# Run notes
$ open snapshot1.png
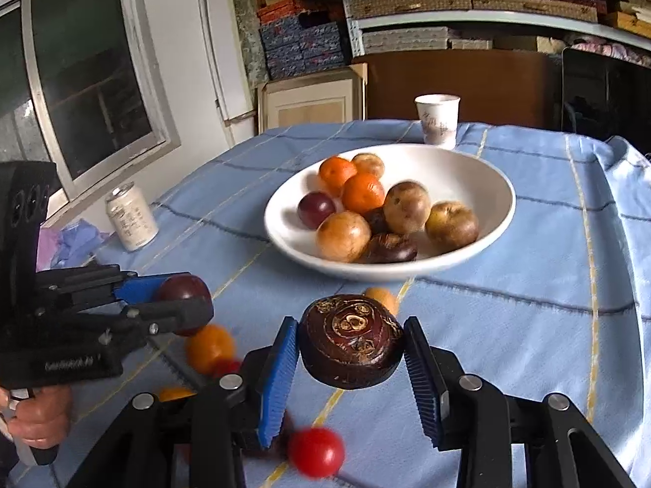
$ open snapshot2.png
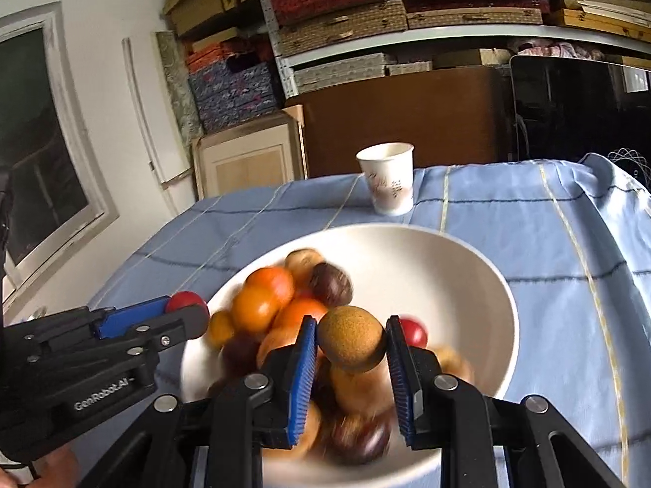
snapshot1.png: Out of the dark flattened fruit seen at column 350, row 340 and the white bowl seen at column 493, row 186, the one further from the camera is the white bowl.
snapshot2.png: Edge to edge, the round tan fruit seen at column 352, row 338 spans 0.024 m.
